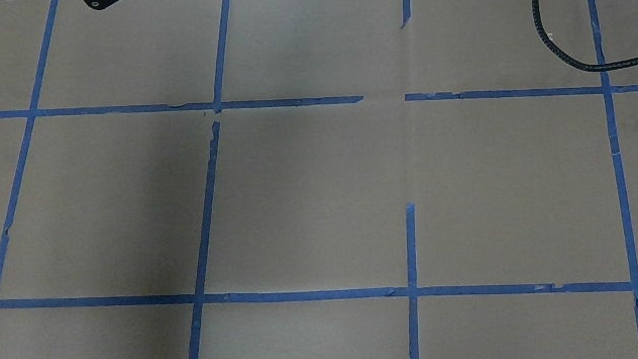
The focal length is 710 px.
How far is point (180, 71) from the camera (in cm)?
91.4
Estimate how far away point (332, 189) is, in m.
0.840
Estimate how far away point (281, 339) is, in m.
0.772
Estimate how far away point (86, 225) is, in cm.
83.6
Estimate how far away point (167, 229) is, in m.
0.832
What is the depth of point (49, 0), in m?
0.975
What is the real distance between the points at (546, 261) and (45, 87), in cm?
66.6
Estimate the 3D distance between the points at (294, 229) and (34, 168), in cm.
33.8
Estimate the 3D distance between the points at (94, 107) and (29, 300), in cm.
24.3
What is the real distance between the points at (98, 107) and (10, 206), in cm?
15.6
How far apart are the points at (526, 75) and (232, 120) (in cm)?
37.4
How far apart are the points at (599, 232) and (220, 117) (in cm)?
47.7
